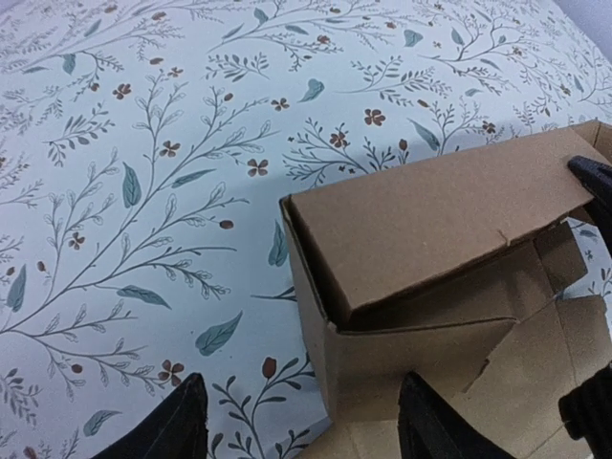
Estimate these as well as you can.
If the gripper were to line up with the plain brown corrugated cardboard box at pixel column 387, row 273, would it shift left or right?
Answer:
Right, that's it.
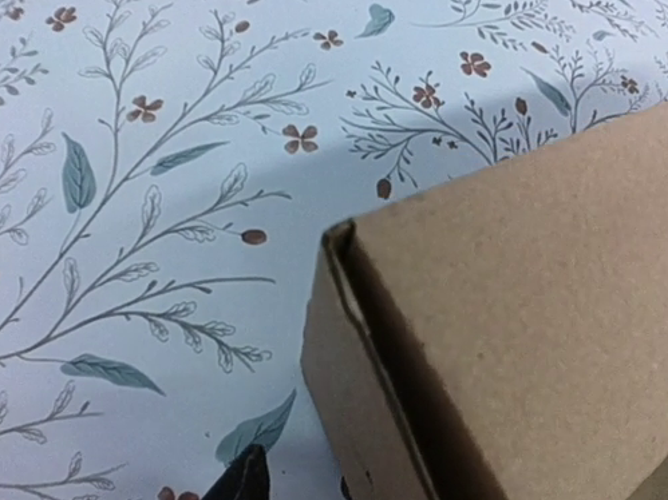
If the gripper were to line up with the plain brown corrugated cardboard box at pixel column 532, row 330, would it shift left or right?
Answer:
Right, that's it.
